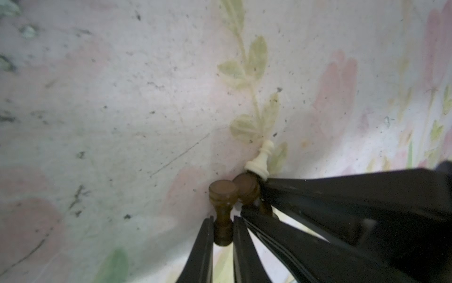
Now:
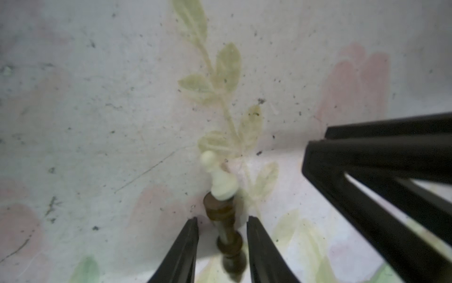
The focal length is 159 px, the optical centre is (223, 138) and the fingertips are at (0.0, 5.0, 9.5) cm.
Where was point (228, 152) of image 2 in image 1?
[253, 133]
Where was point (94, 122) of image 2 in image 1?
[134, 101]
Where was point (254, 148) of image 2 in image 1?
[272, 130]
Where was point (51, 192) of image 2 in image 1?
[78, 180]
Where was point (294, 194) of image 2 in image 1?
[296, 169]
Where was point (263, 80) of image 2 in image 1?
[282, 72]
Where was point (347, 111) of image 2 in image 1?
[332, 102]
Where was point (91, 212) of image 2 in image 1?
[123, 199]
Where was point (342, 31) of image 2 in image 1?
[333, 38]
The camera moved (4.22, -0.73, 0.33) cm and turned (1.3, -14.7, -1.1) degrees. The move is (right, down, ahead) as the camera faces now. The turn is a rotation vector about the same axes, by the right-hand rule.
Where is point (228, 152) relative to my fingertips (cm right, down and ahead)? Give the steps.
Same point in image 1: (253, 133)
Lens distortion: small
With the camera's turn undone = (253, 133) rotated by (-1.3, 14.7, 1.1) degrees = (298, 137)
Parallax in x = 298 - 228 = 70 px
Pixels from centre = 298 - 223 = 75 px
Depth = (focal length * move right - pixels from centre * move ahead) / parallax = (159 * 4.22 - 75 * 0.33) / 70 = (670.98 - 24.75) / 70 = 646.23 / 70 = 9.2 cm
Right of the camera = (x - centre x) * depth / focal length = (228 - 223) * 9.2 / 159 = 0.3 cm
Down from the camera = (y - centre y) * depth / focal length = (152 - 138) * 9.2 / 159 = 0.8 cm
From the fingertips = (right, down, depth) - fingertips = (0.3, 0.8, 9.2) - (0.0, 5.0, 9.5) = (0.3, -4.2, -0.3) cm
Would closing now pinch that exact spot? no
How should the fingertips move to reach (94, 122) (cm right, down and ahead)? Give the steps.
Same point in image 1: (134, 101)
Lens distortion: small
With the camera's turn undone = (134, 101) rotated by (-1.3, 14.7, 1.1) degrees = (183, 107)
Parallax in x = 183 - 94 = 89 px
Pixels from centre = 183 - 223 = -40 px
Depth = (focal length * move right - pixels from centre * move ahead) / parallax = (159 * 4.22 - (-40) * 0.33) / 89 = (670.98 - (-13.2)) / 89 = 684.18 / 89 = 7.7 cm
Right of the camera = (x - centre x) * depth / focal length = (94 - 223) * 7.7 / 159 = -6.2 cm
Down from the camera = (y - centre y) * depth / focal length = (122 - 138) * 7.7 / 159 = -0.8 cm
From the fingertips = (right, down, depth) - fingertips = (-6.2, -0.8, 7.7) - (0.0, 5.0, 9.5) = (-6.2, -5.8, -1.8) cm
Would closing now pinch that exact spot? no
